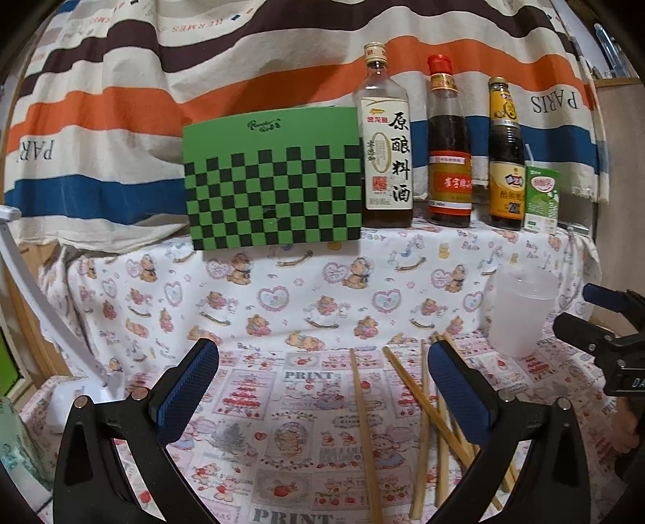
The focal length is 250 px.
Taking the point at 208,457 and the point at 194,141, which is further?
the point at 194,141

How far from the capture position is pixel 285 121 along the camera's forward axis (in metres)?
0.19

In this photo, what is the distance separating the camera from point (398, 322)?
0.29m

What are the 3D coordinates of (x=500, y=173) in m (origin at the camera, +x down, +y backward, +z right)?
(-0.137, -0.266, 0.255)

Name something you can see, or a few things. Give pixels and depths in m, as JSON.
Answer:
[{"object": "chopsticks", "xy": [423, 411], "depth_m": 0.187}, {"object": "cup", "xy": [522, 312], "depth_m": 0.211}, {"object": "green checkered box", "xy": [274, 181], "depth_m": 0.213}]

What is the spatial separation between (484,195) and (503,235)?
96 millimetres

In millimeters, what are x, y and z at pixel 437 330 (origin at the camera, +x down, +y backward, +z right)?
(83, -301, 157)

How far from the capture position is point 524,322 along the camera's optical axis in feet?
0.70

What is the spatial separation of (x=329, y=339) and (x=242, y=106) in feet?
1.06

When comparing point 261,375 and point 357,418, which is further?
point 261,375

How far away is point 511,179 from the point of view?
25.5 cm

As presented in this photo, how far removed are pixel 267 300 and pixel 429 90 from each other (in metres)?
0.35

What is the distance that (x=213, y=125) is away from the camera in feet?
0.62

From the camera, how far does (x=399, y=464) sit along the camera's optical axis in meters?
0.14

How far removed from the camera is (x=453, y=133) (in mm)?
251

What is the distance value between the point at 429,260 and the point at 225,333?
0.26 m

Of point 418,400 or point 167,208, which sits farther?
point 167,208

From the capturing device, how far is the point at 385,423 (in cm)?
18.2
